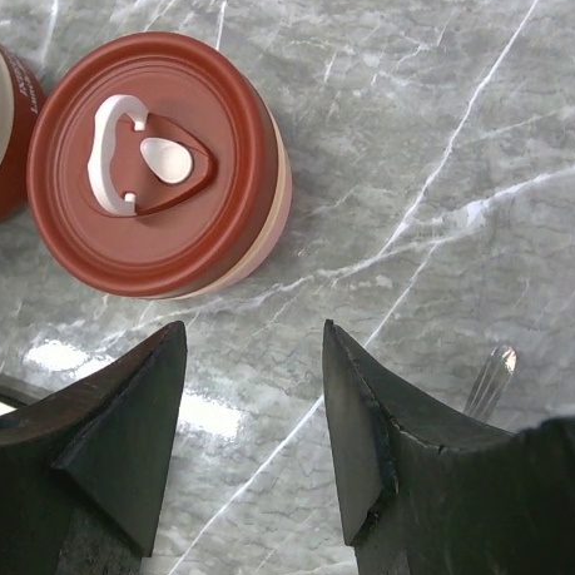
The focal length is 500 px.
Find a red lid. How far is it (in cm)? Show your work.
Location: (193, 226)
Endpoints: (154, 33), (154, 296)
Apparent span = 296 - 33 = 263 px
True span: about 11.2 cm
Depth = focal length * true span / apparent span = 500 * 11.2 / 263 = 21.3 cm
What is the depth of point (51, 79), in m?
0.29
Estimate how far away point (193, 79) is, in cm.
20.6
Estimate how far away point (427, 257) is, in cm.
24.8
